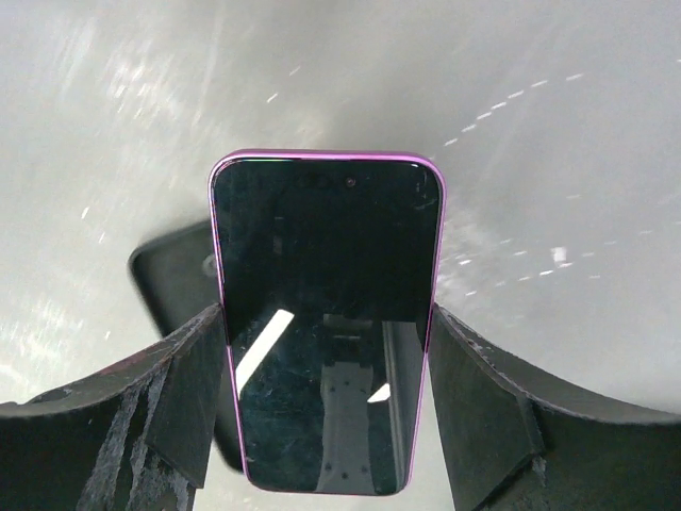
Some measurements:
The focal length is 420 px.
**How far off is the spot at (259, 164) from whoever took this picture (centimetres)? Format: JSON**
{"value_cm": 12.0}

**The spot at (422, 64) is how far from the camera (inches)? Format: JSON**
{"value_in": 7.8}

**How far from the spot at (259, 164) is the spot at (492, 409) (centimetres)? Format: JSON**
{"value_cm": 8.7}

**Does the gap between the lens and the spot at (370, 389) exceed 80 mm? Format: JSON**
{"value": true}

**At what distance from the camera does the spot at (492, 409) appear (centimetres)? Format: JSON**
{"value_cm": 8.9}

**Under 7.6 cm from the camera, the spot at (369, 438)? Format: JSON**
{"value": false}

